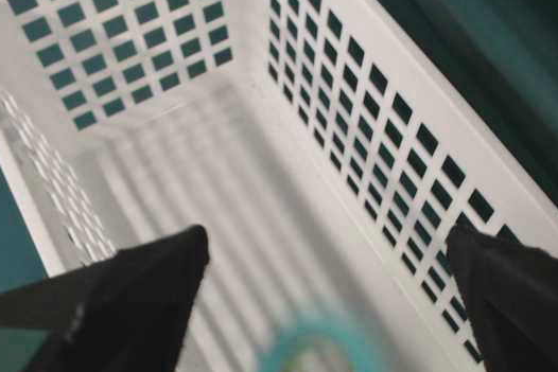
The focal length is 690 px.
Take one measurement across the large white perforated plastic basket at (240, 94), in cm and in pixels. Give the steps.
Real size ≈ 16.2 cm
Edges: (14, 195), (544, 195)
Apparent size = 544 - 14 = 530 px
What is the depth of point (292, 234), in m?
0.341
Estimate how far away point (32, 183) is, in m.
0.218
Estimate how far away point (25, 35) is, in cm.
28.9
